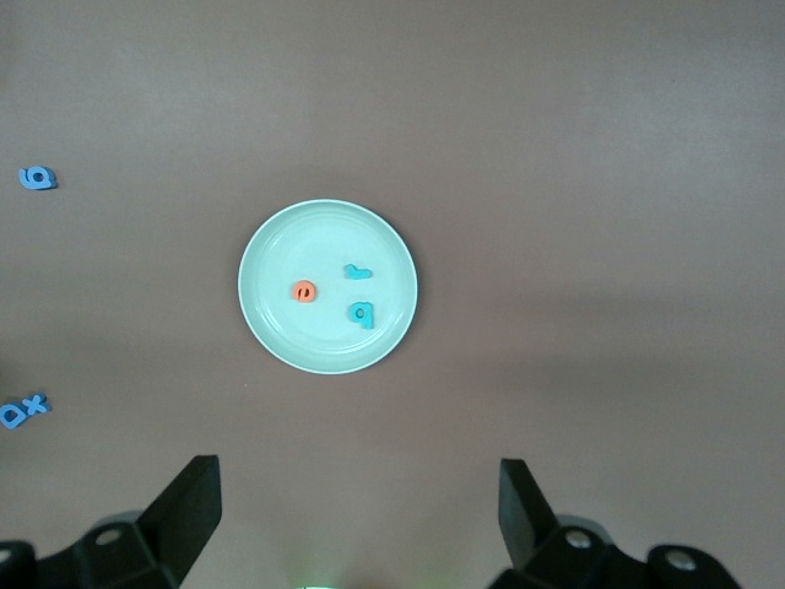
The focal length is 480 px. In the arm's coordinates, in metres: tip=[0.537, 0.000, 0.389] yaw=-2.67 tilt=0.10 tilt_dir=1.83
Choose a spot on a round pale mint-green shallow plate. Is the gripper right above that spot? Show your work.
Round pale mint-green shallow plate: pixel (309, 242)
Going straight down, the gripper lands at: (389, 276)
Error right in the image ≈ -0.088 m
Error up in the image ≈ 0.041 m
Image right, in the arm's axes = (cos(yaw), sin(yaw)) = (cos(-2.67), sin(-2.67)) = (-0.891, -0.454)
Image up, in the arm's axes = (-sin(yaw), cos(yaw)) = (0.454, -0.891)
Move = error right · image right + error up · image up = -0.088 · (-0.891, -0.454) + 0.041 · (0.454, -0.891) = (0.097, 0.003) m
Goal = tip + move = (0.537, 0.000) + (0.097, 0.003) = (0.634, 0.003) m
Length of the move = √(0.097² + 0.003²) = 0.097 m
Lined up (within 0.02 m)? 0.097 ≥ 0.02, so no
